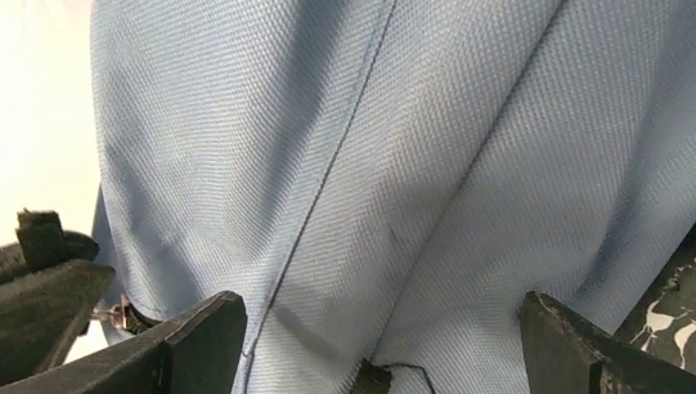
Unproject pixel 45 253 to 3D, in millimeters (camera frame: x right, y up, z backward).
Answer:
(-80, -15, -157)

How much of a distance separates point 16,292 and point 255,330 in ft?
0.20

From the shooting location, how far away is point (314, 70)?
0.425ft

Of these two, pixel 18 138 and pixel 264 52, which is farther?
pixel 18 138

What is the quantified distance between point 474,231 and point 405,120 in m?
0.03

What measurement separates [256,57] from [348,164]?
0.03 metres

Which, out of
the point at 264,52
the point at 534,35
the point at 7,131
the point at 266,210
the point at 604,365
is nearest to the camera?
the point at 604,365

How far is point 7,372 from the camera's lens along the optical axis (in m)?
0.16

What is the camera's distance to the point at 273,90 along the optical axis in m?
0.13

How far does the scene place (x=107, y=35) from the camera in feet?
0.49

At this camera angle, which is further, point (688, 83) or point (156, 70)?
point (156, 70)

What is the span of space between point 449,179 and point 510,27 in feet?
0.12

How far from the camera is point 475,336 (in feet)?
0.48

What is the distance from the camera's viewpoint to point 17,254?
157 mm

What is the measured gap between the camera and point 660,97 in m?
0.12

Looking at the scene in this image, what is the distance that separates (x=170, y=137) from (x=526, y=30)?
96mm

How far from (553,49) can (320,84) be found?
0.171ft

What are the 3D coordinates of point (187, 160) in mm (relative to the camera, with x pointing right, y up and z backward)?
(-42, 9, -155)

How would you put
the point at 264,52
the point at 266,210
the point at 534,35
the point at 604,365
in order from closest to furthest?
the point at 604,365, the point at 534,35, the point at 264,52, the point at 266,210

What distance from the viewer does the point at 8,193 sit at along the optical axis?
638 millimetres

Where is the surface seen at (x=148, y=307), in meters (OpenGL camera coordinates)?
(-0.061, -0.034, -0.178)

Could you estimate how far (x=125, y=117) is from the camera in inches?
6.23
